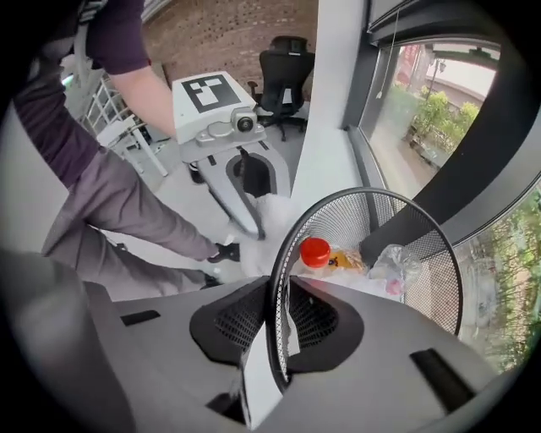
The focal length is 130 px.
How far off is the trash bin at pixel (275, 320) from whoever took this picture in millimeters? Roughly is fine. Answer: 98 millimetres.
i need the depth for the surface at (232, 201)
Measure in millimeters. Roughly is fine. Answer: 111 millimetres.
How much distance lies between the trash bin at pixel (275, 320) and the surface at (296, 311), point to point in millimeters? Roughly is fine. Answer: 22 millimetres.
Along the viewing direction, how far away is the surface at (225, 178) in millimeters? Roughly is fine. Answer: 113 millimetres.
